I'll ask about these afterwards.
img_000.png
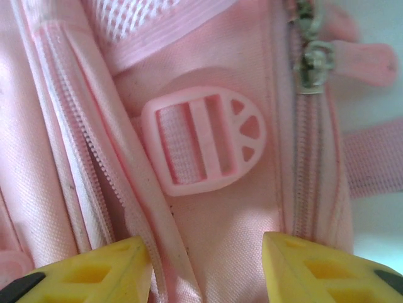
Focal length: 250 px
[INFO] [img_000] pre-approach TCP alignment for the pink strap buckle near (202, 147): Left 0 centimetres, then up 3 centimetres.
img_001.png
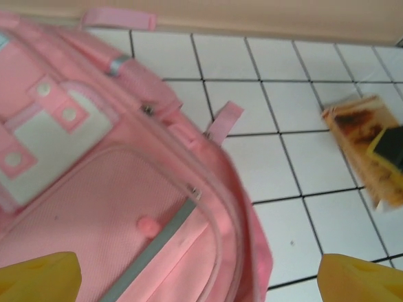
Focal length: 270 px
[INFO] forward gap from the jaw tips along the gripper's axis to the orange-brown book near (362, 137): 33 centimetres.
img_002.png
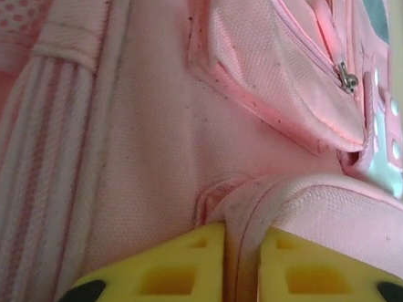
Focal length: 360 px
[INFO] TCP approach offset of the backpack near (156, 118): 1 centimetre.
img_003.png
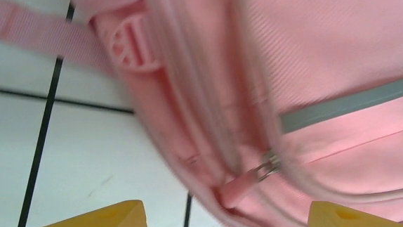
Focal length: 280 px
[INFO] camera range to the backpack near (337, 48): 15 centimetres.
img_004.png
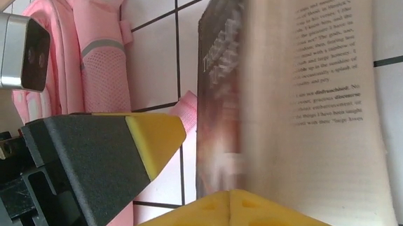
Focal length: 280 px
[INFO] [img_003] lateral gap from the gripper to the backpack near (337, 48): Right 6 centimetres.
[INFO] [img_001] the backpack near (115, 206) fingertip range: 14 centimetres.
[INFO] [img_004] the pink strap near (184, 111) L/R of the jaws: Left.
